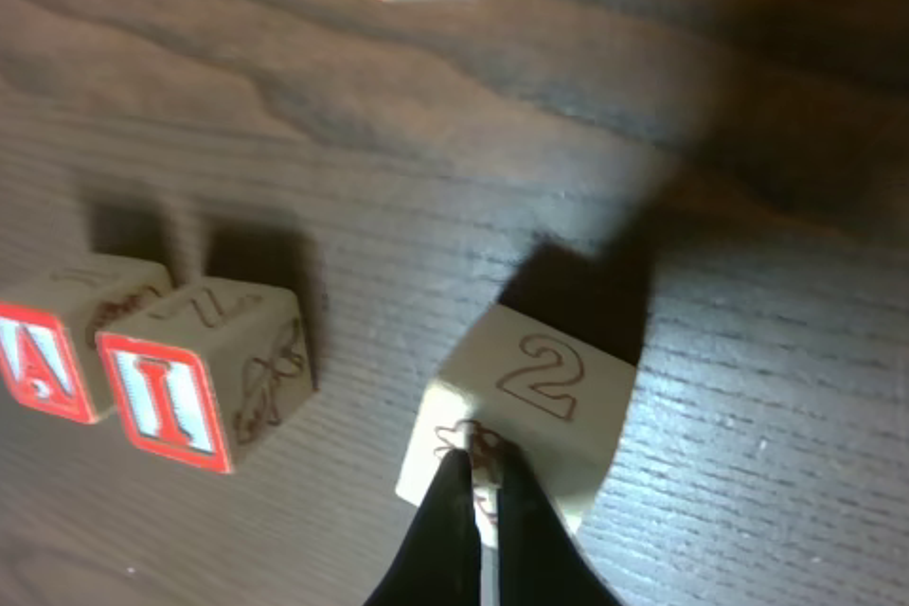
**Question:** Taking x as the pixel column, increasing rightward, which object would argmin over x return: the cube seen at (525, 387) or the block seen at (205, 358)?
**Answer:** the block

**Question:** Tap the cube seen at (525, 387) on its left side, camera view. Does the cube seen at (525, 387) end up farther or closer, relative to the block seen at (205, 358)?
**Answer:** farther

